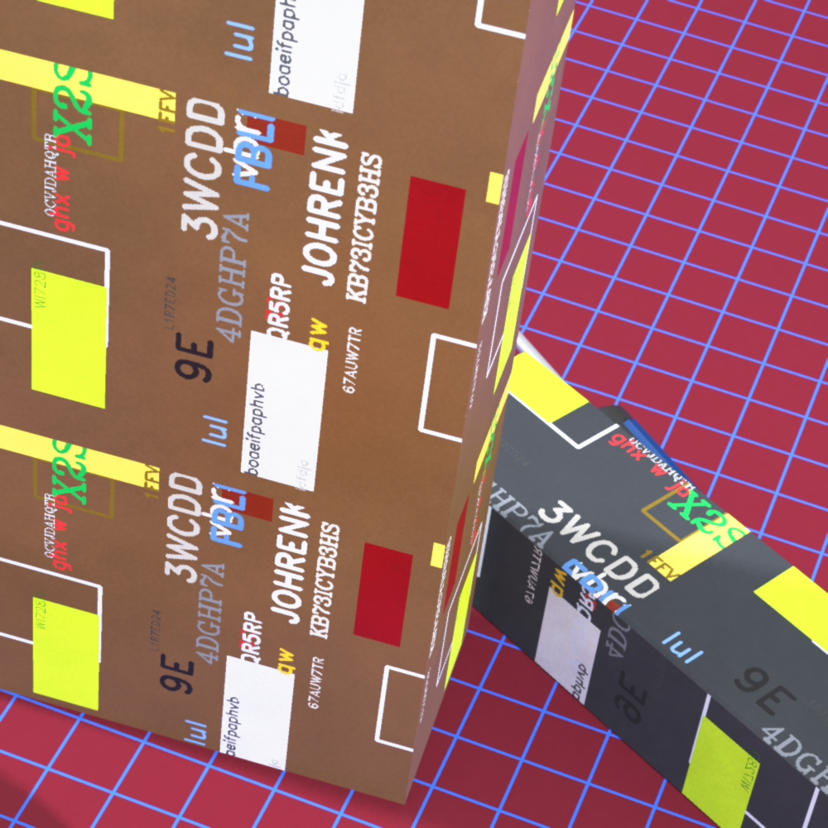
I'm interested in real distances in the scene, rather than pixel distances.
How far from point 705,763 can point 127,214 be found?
18.9cm

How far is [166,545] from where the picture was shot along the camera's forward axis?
0.525 m

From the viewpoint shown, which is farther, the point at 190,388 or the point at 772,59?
the point at 772,59

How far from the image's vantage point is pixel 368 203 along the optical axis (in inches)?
17.74

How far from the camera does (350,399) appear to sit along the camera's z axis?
483 millimetres

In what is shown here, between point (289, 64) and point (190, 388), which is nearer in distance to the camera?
point (289, 64)

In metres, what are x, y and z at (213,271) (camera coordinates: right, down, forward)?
(-0.038, -0.027, 0.471)

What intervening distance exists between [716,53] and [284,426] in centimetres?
34.4

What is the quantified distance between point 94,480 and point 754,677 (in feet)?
0.498

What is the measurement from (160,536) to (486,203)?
0.122 meters

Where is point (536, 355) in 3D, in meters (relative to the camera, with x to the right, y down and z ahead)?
(0.033, -0.015, 0.660)

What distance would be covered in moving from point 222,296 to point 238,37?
5.9 cm

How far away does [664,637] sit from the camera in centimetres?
55.6

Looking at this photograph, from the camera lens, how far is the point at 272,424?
493 mm

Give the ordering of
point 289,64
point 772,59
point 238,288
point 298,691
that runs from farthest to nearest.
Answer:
point 772,59 > point 298,691 > point 238,288 > point 289,64

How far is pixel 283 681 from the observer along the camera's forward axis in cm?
54.3

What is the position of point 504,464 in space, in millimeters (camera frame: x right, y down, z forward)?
(22, 12, 592)

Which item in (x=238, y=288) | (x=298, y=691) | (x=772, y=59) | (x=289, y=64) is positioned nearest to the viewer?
(x=289, y=64)

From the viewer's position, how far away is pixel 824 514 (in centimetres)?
64.3

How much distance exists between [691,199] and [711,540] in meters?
0.181

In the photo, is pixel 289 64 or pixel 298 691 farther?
pixel 298 691

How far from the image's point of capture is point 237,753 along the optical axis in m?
0.563

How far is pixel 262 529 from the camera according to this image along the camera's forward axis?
0.514 metres
